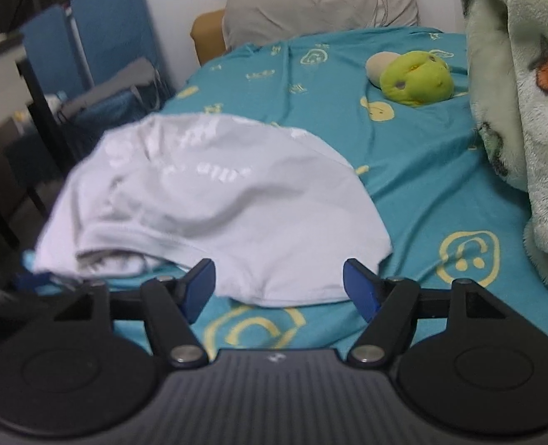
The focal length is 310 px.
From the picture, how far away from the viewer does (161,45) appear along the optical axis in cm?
113.5

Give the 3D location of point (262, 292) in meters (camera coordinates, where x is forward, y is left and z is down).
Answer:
(0.238, 0.009, 0.055)

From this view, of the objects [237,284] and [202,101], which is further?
[202,101]

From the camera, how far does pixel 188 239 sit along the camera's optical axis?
28.2 cm

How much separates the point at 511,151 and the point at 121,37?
141.2 cm

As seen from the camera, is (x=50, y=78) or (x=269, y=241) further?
(x=50, y=78)

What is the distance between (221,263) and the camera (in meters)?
0.274

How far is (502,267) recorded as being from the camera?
0.714ft

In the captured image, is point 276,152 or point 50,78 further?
point 50,78

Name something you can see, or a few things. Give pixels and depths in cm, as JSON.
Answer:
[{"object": "green plush toy", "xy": [415, 76], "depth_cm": 42.0}, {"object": "fluffy green blanket", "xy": [540, 108], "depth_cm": 17.3}]

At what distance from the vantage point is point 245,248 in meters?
0.279

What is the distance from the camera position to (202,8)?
1018mm

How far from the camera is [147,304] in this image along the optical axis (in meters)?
0.080

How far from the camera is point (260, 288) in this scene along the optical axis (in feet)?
0.788

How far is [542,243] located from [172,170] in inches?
13.92

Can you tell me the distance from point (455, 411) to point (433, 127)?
43.0 cm

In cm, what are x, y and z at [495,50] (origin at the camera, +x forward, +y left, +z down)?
(24.0, -24.8, -18.5)

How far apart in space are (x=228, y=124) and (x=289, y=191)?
0.385ft
